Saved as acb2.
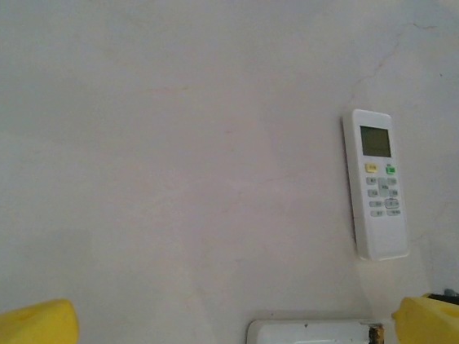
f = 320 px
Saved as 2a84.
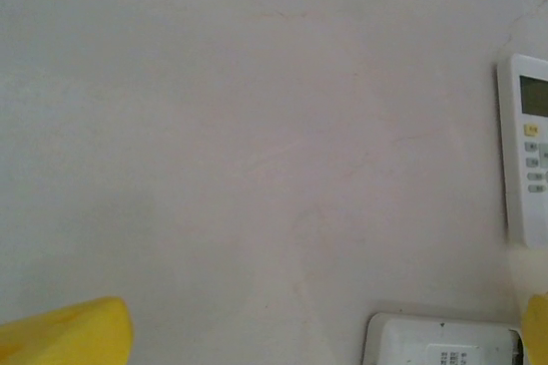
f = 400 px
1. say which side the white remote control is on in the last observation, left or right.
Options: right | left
right
